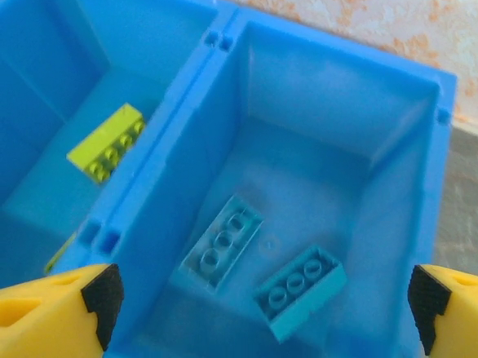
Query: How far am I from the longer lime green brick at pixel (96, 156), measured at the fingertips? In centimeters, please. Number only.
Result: 20.7
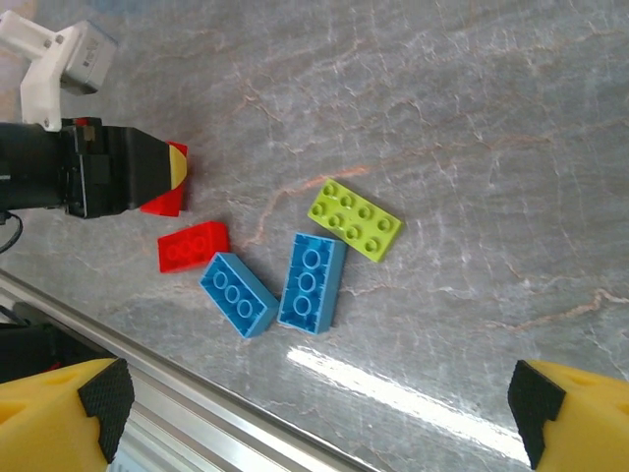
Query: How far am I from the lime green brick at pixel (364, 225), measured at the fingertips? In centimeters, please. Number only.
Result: 17.1
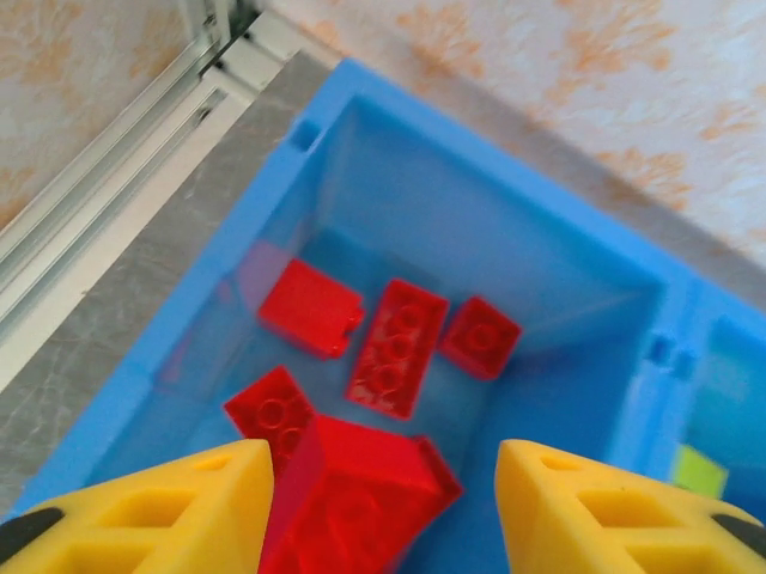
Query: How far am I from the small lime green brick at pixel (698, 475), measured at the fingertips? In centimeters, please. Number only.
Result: 22.4
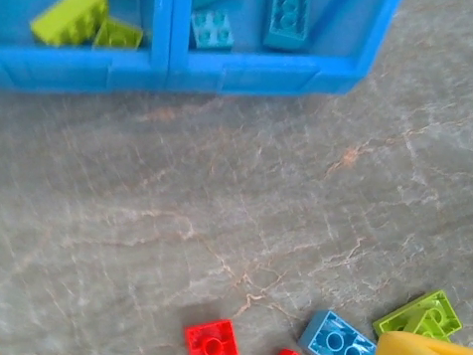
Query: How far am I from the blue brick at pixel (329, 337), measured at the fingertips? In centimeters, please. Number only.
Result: 22.8
